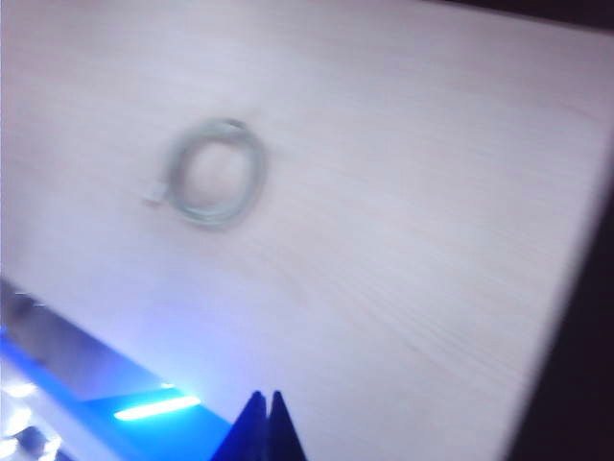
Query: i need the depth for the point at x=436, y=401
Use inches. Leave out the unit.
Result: 10.2
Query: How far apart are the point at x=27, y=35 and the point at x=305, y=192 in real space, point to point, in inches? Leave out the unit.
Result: 13.6
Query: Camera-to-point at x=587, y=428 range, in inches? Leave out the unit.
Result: 9.0
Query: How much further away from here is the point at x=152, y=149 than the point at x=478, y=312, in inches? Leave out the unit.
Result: 4.0
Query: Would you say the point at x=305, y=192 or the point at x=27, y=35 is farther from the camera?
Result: point at x=27, y=35
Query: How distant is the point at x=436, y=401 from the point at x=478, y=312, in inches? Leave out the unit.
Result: 2.3
